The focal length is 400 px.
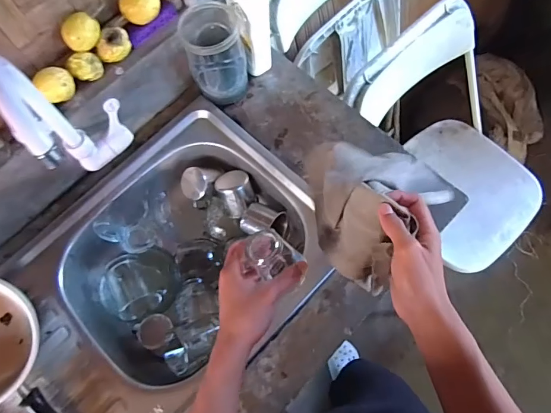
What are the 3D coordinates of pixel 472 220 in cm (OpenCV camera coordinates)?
(54.0, 3.8, 109.1)

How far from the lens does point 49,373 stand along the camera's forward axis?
0.616m

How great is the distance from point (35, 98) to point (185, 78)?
295 mm

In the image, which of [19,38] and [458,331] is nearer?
[458,331]

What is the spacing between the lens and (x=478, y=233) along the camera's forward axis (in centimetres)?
107.5

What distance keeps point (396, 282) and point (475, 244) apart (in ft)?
2.539

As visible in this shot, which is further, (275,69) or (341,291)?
(275,69)

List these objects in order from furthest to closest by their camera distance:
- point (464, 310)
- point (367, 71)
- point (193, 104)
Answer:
1. point (464, 310)
2. point (367, 71)
3. point (193, 104)

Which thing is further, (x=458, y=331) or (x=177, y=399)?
(x=177, y=399)

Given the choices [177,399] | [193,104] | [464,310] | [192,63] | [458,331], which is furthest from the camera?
[464,310]

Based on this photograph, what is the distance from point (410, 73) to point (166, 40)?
589 mm

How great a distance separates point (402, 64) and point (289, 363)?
29.34 inches

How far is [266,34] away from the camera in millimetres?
711

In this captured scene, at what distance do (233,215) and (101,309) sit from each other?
0.288 m

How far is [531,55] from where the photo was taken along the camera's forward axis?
1607mm

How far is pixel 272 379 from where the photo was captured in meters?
0.575

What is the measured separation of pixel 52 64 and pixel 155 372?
54.2cm

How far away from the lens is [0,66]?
391mm

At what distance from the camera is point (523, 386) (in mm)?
1324

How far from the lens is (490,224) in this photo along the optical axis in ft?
3.538

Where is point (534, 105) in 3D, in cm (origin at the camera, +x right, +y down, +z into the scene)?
(107.3, -41.9, 165.1)

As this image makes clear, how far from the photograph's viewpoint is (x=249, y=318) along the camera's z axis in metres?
0.446

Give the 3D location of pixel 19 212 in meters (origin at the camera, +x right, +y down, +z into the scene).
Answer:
(-0.428, 0.009, 0.667)
